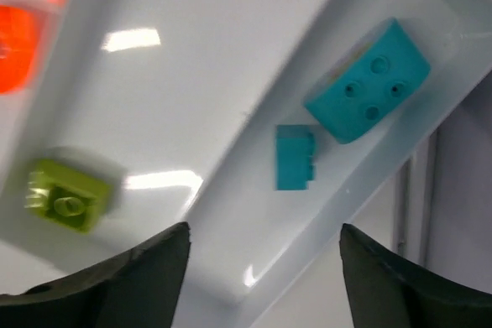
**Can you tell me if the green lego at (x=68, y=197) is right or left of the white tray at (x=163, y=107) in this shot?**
left

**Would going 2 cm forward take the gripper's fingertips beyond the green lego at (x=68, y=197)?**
no

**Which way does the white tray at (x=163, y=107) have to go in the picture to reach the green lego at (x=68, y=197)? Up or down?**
down

